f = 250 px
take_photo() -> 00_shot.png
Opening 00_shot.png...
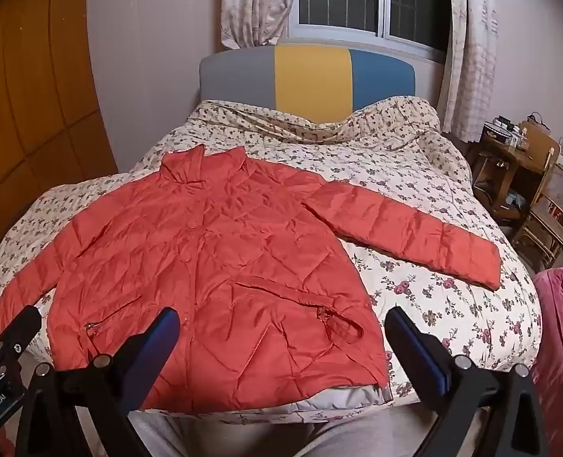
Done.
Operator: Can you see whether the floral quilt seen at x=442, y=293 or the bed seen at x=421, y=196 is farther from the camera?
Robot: The bed.
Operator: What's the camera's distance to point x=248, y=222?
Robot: Approximately 421mm.
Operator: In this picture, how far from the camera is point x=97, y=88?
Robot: 1256mm or so.
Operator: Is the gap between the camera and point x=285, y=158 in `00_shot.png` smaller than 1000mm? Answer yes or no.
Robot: Yes.
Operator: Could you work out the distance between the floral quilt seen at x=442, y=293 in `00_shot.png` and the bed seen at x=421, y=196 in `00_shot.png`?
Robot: About 309mm, straight-line.
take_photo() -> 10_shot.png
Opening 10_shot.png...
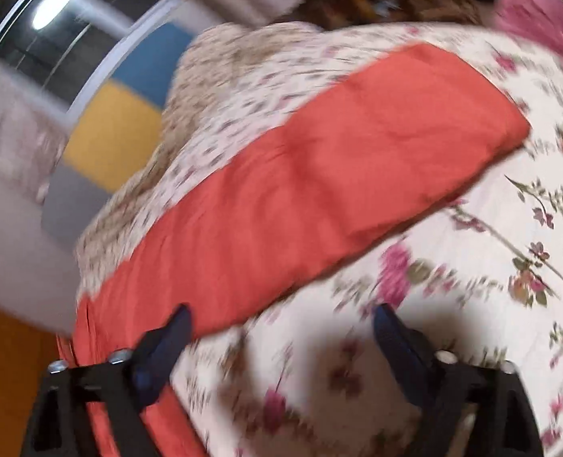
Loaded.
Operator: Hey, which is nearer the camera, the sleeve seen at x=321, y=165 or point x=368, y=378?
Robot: point x=368, y=378
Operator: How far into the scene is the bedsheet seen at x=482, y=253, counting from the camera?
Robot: About 98mm from the camera.
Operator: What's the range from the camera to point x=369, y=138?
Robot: 158mm or so.
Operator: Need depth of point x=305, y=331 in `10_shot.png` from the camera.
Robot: Roughly 143mm from the viewpoint.
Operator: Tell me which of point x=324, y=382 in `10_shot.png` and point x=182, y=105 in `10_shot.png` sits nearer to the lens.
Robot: Point x=324, y=382 in `10_shot.png` is nearer the lens.
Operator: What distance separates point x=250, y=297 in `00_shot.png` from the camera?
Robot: Estimated at 304mm.
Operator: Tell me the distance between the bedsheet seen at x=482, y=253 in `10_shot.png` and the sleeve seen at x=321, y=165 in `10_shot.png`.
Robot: Approximately 122mm.
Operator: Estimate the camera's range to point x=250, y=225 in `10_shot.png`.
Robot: Somewhere near 196mm.
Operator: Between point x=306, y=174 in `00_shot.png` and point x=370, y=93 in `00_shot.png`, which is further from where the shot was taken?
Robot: Point x=370, y=93 in `00_shot.png`, it's more distant.
